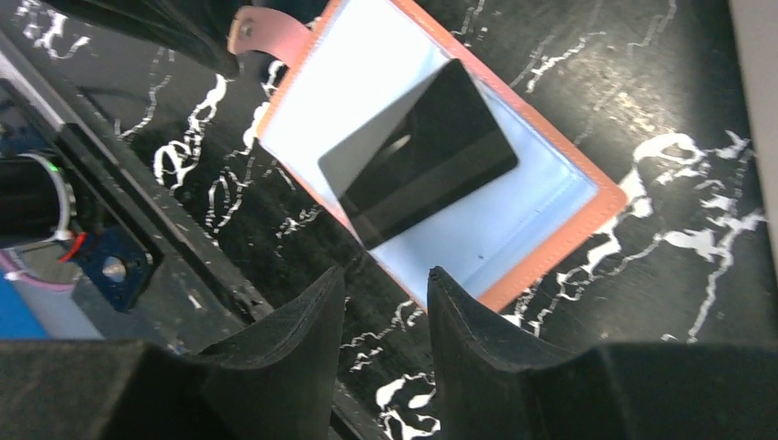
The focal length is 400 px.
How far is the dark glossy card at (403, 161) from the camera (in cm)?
19.3
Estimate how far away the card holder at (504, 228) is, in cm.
19.3
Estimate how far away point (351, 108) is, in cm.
19.5
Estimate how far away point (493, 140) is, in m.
0.18
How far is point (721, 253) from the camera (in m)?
0.16
